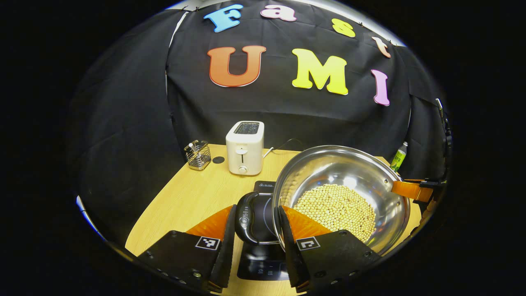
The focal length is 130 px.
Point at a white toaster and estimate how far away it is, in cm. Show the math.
Position in the image: (245, 134)
Opposite edges: (226, 147), (262, 148)
Size in the image = √((262 − 226)² + (148 − 147)²) = 36 px
Real size ≈ 11.5 cm
Distance = focal length × real size ÷ size in the image = 130 × 11.5 ÷ 36 = 41.5 cm
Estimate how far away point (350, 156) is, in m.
0.24
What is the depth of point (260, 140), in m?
0.41
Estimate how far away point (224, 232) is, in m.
0.08
